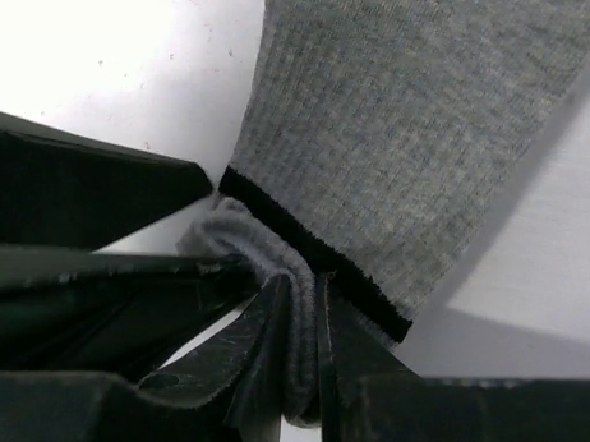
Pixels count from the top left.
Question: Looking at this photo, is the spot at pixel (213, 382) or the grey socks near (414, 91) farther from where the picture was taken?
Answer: The more distant is the grey socks near (414, 91).

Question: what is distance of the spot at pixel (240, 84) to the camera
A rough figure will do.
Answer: 0.16 meters or so.

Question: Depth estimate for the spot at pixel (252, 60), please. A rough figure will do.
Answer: 0.15 meters or so.

